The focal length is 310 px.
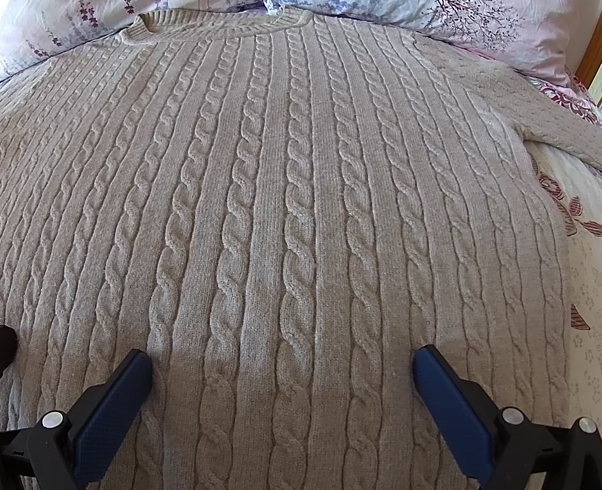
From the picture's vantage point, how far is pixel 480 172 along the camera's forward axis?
16.2 centimetres

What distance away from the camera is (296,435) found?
9.5 cm

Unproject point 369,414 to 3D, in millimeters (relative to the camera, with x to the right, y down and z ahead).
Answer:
(26, 61, 100)

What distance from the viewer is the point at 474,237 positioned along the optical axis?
13.9 cm

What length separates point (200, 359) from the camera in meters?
0.105

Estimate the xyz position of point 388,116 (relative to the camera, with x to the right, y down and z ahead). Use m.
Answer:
(0.056, -0.082, 0.182)

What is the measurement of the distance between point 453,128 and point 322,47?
5.12 inches

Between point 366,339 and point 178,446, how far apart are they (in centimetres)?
8.1

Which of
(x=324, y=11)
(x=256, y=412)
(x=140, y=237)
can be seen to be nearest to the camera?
(x=256, y=412)

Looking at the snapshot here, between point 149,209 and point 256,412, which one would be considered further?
point 149,209

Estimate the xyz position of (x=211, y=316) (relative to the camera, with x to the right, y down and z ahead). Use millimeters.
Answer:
(-34, 27, 114)

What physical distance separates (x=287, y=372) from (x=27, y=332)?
0.402 ft

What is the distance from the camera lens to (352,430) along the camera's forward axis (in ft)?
0.318

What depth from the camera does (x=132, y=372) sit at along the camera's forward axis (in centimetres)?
8.8

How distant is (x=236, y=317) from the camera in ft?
0.377

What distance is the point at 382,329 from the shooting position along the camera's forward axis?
0.381 feet

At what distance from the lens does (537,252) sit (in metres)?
0.134

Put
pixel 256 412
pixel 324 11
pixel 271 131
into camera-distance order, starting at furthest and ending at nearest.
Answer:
pixel 324 11, pixel 271 131, pixel 256 412

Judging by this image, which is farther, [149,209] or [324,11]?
[324,11]

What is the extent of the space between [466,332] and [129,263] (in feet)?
0.484

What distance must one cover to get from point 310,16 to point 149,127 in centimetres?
22.7

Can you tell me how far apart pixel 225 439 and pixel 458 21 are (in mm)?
386
